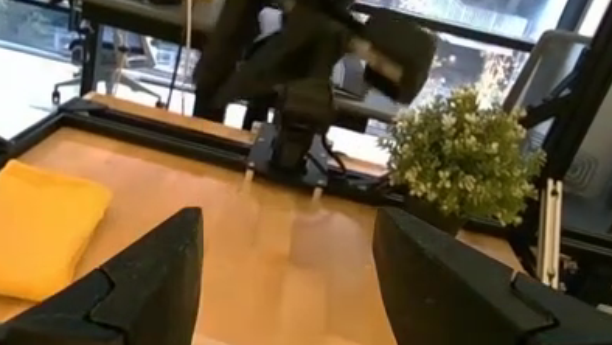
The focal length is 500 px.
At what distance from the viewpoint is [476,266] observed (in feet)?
0.269

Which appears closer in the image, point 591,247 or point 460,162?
point 460,162

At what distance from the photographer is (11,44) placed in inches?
134.31

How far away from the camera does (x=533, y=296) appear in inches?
2.88

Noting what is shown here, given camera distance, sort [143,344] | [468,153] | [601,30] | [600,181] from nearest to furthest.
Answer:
1. [143,344]
2. [468,153]
3. [601,30]
4. [600,181]

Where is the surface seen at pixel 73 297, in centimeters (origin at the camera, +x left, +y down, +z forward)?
(3.0, 1.6, 6.4)

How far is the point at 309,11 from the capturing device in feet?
0.992

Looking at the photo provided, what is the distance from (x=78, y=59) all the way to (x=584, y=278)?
3.493m

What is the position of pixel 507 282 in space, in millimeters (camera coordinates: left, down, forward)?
(-29, 16, 77)

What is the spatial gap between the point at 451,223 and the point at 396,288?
0.600m

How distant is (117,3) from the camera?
1.062 m

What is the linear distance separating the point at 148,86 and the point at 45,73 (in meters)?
0.776

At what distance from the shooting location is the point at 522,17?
11.343ft

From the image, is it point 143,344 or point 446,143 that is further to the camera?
point 446,143

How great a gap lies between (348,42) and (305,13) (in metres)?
0.032

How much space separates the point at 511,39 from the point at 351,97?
2.807 m

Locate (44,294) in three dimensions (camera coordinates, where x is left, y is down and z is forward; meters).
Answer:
(0.237, 0.111, 0.435)

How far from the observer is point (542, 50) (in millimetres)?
2091

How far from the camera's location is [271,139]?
2.865 ft

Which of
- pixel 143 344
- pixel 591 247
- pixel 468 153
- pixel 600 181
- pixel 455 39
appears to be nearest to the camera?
pixel 143 344

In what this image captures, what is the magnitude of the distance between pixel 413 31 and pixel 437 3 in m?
3.370

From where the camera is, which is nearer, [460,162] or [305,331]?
[305,331]

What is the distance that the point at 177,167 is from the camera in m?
0.749
